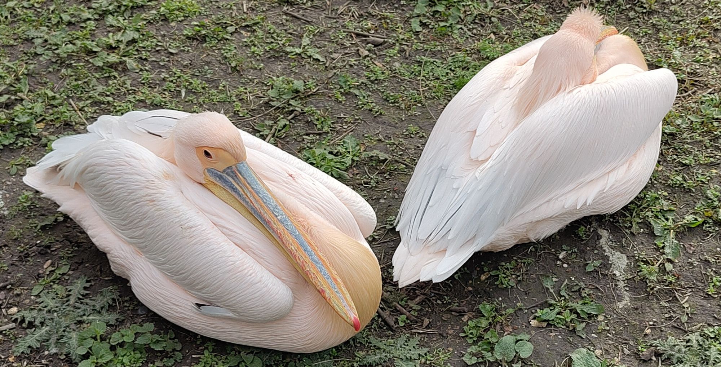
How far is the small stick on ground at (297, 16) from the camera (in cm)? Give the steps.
Edges: (282, 9), (313, 22)
Actual span: about 22.9 cm
Apparent span = sqrt((313 - 282)^2 + (22 - 9)^2) = 34 px
Focal length: about 690 px
Distance from the camera = focal length * actual span / apparent span = 690 * 22.9 / 34 = 464.7 cm
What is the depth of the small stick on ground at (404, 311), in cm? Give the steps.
Edges: (393, 303), (418, 322)
Actual span: about 14.5 cm
Apparent span = sqrt((418 - 393)^2 + (322 - 303)^2) = 31 px
Distance from the camera = focal length * actual span / apparent span = 690 * 14.5 / 31 = 322.7 cm
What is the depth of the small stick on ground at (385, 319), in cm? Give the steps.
Edges: (377, 308), (395, 329)
Actual span: about 12.5 cm
Apparent span = sqrt((395 - 377)^2 + (329 - 308)^2) = 28 px
Distance from the camera = focal length * actual span / apparent span = 690 * 12.5 / 28 = 308.0 cm
